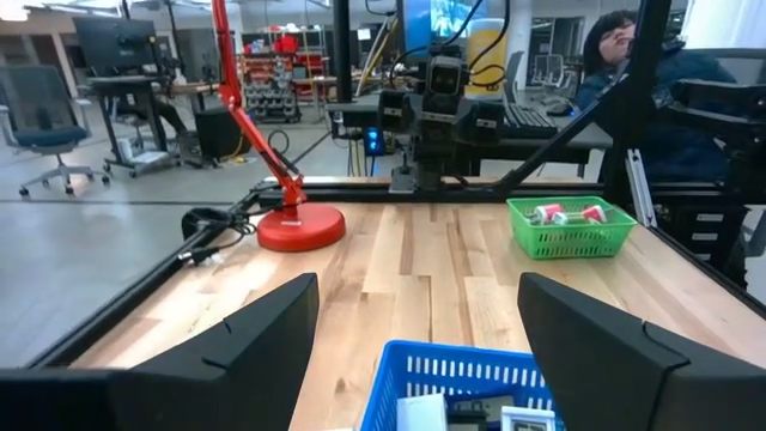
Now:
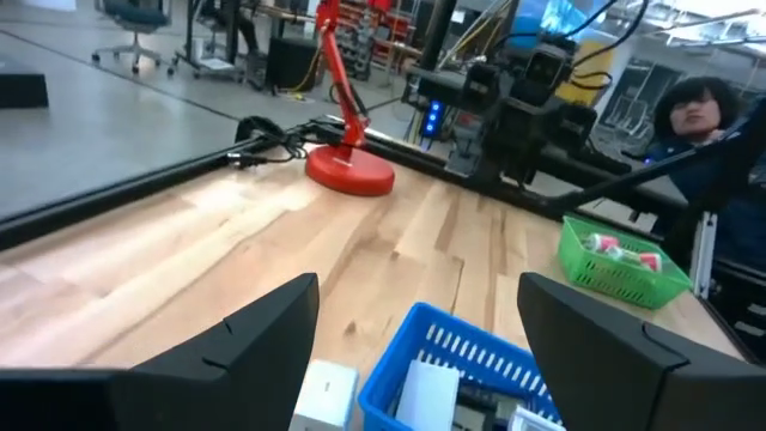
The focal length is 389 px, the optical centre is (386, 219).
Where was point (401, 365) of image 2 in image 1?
[390, 404]
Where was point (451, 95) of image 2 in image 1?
[373, 121]
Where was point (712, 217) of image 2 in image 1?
[635, 152]
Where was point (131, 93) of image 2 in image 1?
[72, 215]
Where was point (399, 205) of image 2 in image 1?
[356, 243]
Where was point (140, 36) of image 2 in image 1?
[63, 156]
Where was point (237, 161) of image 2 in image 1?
[190, 259]
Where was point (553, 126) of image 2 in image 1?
[470, 127]
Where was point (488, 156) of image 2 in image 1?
[424, 167]
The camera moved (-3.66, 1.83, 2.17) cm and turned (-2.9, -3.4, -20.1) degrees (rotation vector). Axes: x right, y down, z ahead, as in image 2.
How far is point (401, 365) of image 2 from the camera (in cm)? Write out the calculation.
In image 1: (390, 404)
Lens distortion: small
Corrected for the turn = (390, 404) rotated by (2.9, 3.4, 20.1) degrees = (353, 375)
Shift in x = 353 − 401 = -48 px
Pixels from centre = 353 − 386 = -33 px
Depth = (focal length × move right − pixels from centre × move ahead) ÷ shift = (389 × (-3.66) − (-33) × 2.17) ÷ (-48) = (-1423.74 − (-71.61)) ÷ (-48) = -1352.13 ÷ (-48) = 28.2 cm
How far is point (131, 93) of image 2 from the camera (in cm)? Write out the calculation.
In image 1: (72, 215)
Lens distortion: small
Corrected for the turn = (72, 215) rotated by (2.9, 3.4, 20.1) degrees = (128, 96)
Shift in x = 128 − 131 = -3 px, too small to triangulate
Depth by eye ≈ 317.9 cm
